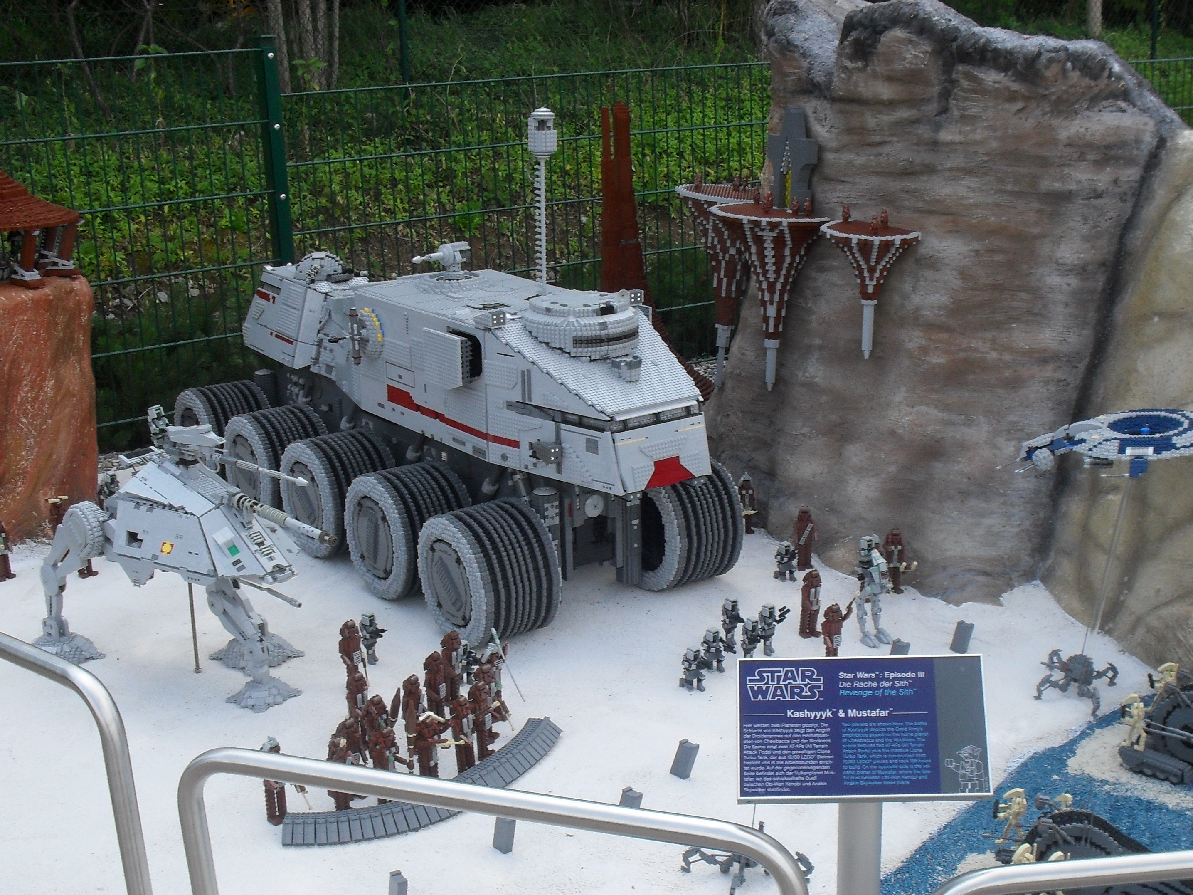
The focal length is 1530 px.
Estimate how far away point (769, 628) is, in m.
2.97
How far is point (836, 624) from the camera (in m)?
2.90
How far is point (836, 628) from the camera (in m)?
2.90
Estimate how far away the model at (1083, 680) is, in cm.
283.0
